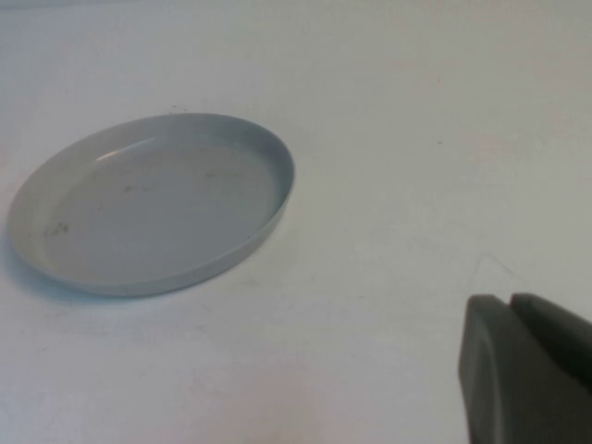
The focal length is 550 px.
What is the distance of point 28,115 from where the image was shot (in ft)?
1.516

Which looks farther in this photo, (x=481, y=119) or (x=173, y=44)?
(x=173, y=44)

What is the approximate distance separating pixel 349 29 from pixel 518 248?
328 millimetres

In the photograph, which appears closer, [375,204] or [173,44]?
[375,204]

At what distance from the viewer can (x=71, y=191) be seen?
1.227ft

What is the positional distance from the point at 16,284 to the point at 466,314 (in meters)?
0.243

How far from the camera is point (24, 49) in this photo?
0.564 meters

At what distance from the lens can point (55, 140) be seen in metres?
0.431

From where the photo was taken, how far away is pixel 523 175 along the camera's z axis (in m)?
0.359

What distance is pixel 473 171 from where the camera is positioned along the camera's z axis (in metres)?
0.365

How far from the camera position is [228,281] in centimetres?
30.6

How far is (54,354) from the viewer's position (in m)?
0.277

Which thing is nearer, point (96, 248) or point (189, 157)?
point (96, 248)

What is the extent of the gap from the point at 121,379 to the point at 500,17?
1.624 ft

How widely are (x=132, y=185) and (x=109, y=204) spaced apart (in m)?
0.023

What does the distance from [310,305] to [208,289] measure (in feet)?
0.186

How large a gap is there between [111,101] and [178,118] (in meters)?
0.091

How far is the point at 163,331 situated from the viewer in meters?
0.282

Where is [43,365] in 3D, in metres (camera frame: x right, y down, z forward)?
(-0.119, 0.067, 0.272)

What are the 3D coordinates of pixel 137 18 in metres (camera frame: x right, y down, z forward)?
(-0.164, -0.229, 0.611)

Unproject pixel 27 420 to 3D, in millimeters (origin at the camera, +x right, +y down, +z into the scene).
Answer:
(-116, 86, 250)

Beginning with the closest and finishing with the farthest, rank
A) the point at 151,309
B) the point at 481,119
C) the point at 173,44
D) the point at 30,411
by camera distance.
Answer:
1. the point at 30,411
2. the point at 151,309
3. the point at 481,119
4. the point at 173,44

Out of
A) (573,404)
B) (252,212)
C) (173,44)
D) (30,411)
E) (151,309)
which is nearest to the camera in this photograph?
(573,404)
